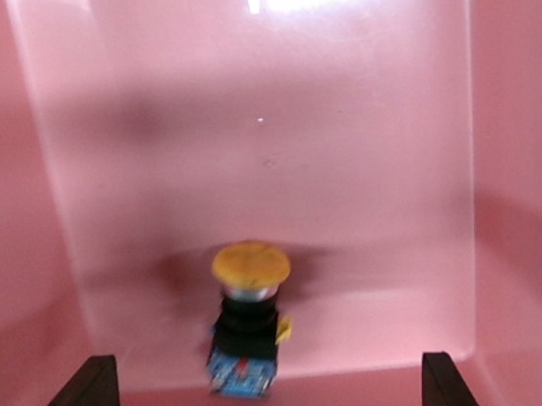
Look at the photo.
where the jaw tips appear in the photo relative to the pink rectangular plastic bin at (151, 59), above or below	below
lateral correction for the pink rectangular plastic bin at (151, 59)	6.5cm to the left
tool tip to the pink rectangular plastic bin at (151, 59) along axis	10.7cm
